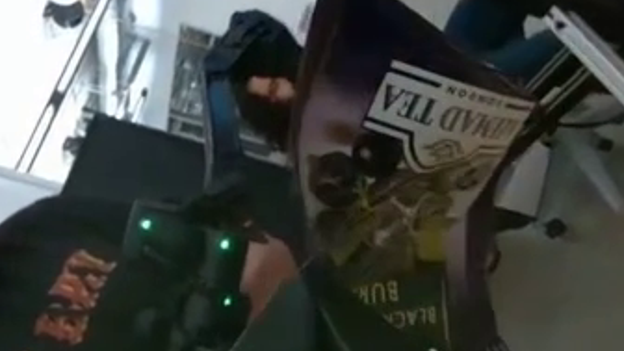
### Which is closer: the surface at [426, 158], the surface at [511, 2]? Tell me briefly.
The surface at [426, 158].

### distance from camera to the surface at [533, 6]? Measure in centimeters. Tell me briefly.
62.5 centimetres, roughly.

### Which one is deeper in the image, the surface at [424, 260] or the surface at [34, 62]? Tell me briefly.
Farther: the surface at [34, 62]

